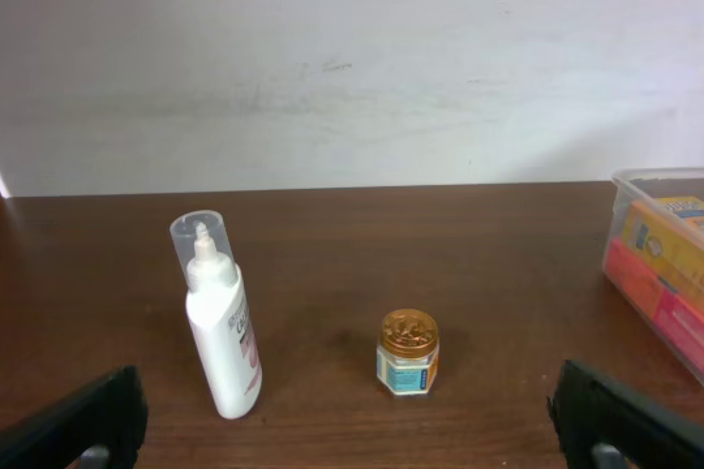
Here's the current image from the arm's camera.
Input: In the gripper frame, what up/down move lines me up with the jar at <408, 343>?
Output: The up/down offset of the jar at <408, 343> from the tool axis, in the gripper's frame, is 115 millimeters down.
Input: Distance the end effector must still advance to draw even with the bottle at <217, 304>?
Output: 127 millimeters or so.
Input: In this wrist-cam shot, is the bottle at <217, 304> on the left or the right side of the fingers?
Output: Left, that's it.
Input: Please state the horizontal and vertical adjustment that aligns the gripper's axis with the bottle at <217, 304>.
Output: Move the gripper 77 millimeters left and 68 millimeters down.
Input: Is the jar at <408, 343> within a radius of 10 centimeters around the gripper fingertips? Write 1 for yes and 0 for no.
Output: 0
